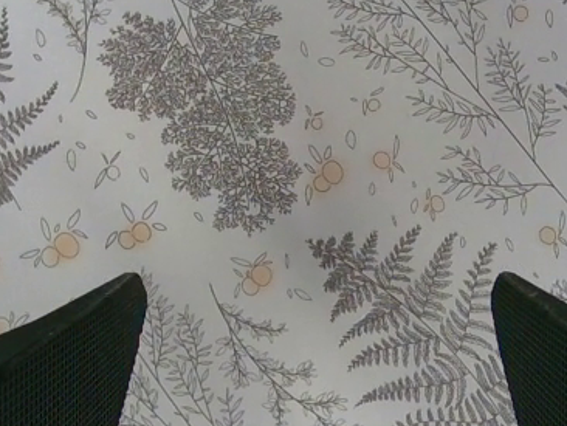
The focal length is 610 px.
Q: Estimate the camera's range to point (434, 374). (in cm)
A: around 29.2 cm
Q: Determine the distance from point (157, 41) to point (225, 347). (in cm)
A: around 15.0 cm
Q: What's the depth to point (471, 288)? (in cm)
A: around 28.9 cm
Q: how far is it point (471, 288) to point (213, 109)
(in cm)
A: around 15.1 cm
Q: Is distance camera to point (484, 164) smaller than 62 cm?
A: yes
